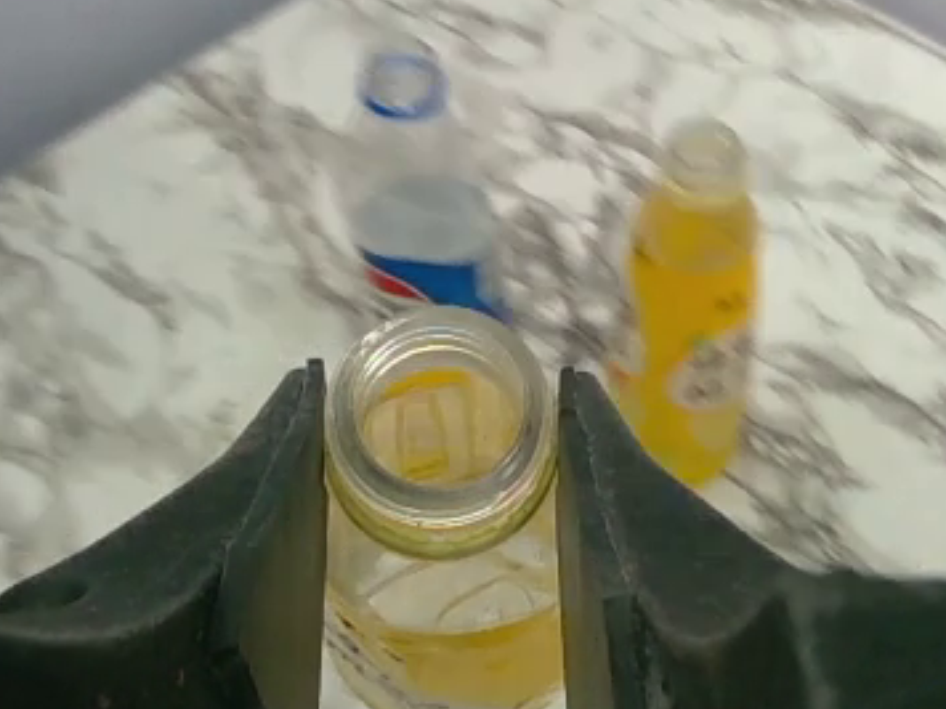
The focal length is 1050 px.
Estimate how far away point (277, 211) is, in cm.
64.0
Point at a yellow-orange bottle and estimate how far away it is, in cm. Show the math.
Position in the image: (678, 367)
Edge pixels: (626, 294), (752, 308)
Size in the image = √((752 − 626)² + (308 − 294)²) = 127 px
Physical size ≈ 4.9 cm
Distance = focal length × physical size ÷ size in the image = 1050 × 4.9 ÷ 127 = 40.5 cm
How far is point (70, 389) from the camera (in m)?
0.573
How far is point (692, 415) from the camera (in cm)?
44.9
